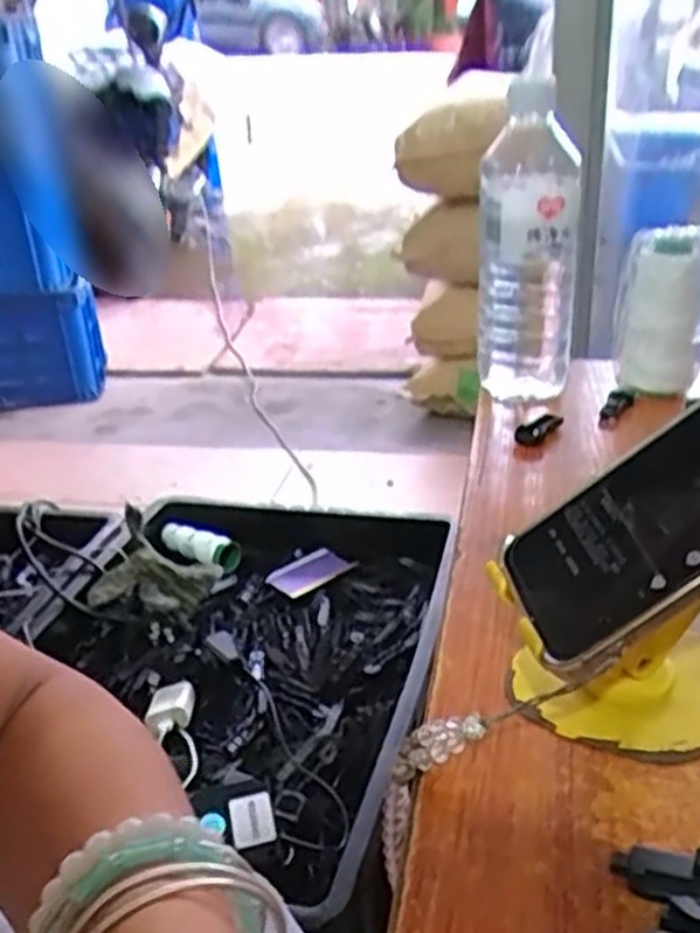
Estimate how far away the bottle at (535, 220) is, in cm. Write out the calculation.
Edge pixels: (531, 75), (527, 404)
Physical size: about 23.1 cm
Size in pixels = sqrt((531 - 527)^2 + (404 - 75)^2) = 329 px
Focal length: about 880 px
Distance = focal length * physical size / size in pixels = 880 * 23.1 / 329 = 61.8 cm
